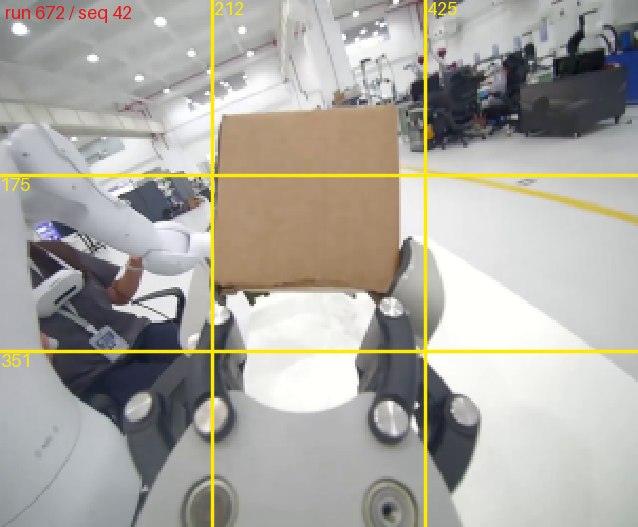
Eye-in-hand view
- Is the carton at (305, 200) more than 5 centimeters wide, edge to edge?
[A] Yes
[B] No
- [A] Yes
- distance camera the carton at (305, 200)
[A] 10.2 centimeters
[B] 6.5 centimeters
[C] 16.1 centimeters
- [A] 10.2 centimeters
